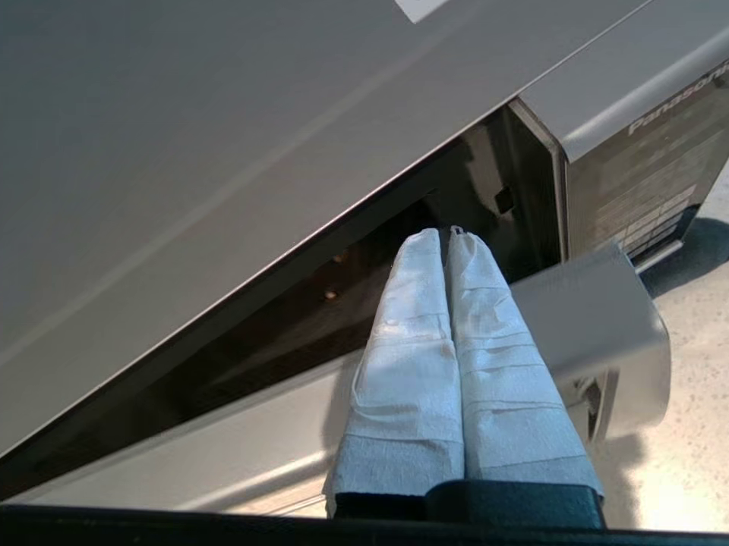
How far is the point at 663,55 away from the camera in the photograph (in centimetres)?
15.0

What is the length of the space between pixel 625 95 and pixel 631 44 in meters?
0.019

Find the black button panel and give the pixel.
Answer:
[654,189]

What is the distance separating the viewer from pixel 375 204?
180 mm

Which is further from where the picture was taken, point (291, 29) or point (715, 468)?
point (715, 468)

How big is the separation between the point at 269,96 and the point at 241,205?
5.0cm

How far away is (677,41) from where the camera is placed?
14.9 cm

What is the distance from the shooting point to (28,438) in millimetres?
217

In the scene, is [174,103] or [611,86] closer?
[611,86]

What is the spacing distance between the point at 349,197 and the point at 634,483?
0.339 m

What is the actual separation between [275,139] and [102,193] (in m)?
0.096

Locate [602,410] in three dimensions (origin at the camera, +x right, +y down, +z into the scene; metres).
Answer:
(0.073, 0.042, 0.144)

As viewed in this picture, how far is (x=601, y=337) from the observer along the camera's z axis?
4.89 inches

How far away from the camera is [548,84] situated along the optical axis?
0.532 feet

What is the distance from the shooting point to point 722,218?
385mm

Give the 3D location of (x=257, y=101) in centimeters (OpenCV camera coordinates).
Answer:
(-4.5, -7.3, 21.2)

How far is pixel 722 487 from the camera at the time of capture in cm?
34.0

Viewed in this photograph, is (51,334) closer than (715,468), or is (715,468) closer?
(51,334)
